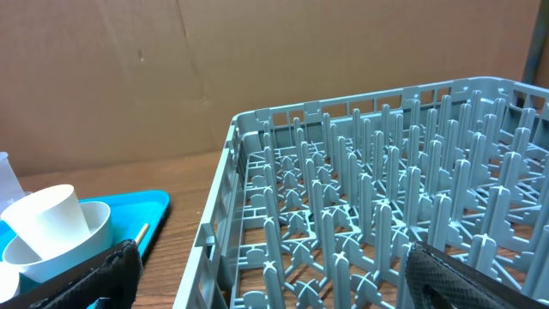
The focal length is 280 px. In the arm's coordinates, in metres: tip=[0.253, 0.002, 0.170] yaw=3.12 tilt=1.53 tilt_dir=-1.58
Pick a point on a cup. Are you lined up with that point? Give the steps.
Cup: pixel (47, 221)
Where the gripper would land if it went straight down: below the picture
Gap right in the picture: about -0.291 m
Gap up in the picture: about 0.187 m
Picture right, in the arm's axes = (cos(yaw), sin(yaw)) = (cos(3.12), sin(3.12)) = (-1.000, 0.022)
Picture up, in the arm's axes = (-sin(yaw), cos(yaw)) = (-0.022, -1.000)
Move = gap right * picture right + gap up * picture up = -0.291 * (-1.000, 0.022) + 0.187 * (-0.022, -1.000) = (0.287, -0.193) m
New position = tip + move = (0.253, 0.002) + (0.287, -0.193) = (0.540, -0.191) m
Length of the move = sqrt(0.287^2 + (-0.193)^2) = 0.346 m
Lined up (within 0.02 m)? 0.346 >= 0.02, so no
